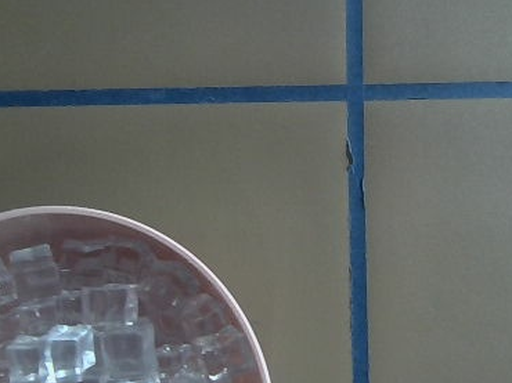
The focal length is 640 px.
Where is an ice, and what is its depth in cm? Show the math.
Location: (68, 346)
Opposite edges: (69, 327), (69, 380)
Size in the image = 380 - 327 = 53 px
Real size ≈ 2.8 cm
Depth = focal length · real size / size in the image = 640 · 2.8 / 53 = 33.8 cm
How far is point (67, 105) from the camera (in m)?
0.40
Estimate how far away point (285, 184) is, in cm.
39.4
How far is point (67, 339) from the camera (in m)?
0.33
